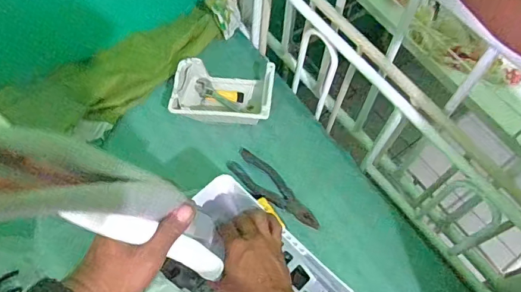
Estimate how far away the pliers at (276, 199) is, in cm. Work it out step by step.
Edge pixels: (239, 150), (318, 229)
Physical size across the line of sight ≈ 20.9 cm
Apparent size = √((318 - 239)² + (229 - 150)²) = 112 px
Focal length ≈ 430 px
Depth = focal length × physical size / apparent size = 430 × 20.9 / 112 = 80.2 cm
